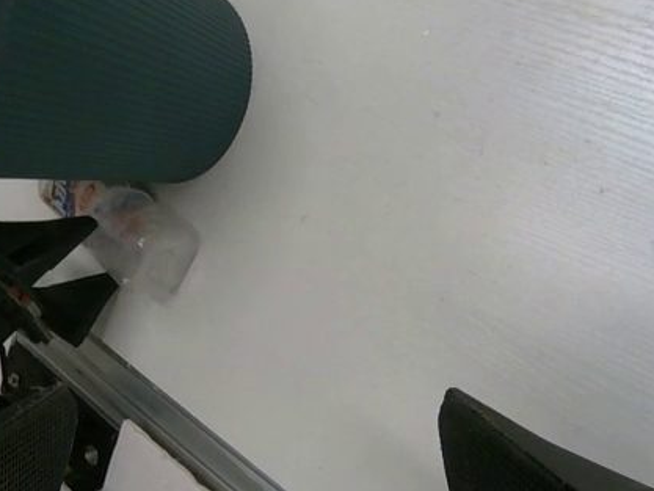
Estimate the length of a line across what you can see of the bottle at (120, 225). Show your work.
True size ~ 7.1 cm
Endpoints: (92, 253), (150, 196)
Apparent size = sqrt((150 - 92)**2 + (253 - 196)**2) = 81 px
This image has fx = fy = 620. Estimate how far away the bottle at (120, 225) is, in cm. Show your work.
Depth = focal length * true size / apparent size = 620 * 7.1 / 81 = 54.3 cm
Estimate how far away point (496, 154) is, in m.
0.381
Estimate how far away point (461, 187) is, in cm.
39.6
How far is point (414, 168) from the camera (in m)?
0.414
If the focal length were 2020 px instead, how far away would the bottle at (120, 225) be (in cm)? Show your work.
Depth = focal length * true size / apparent size = 2020 * 7.1 / 81 = 177.1 cm
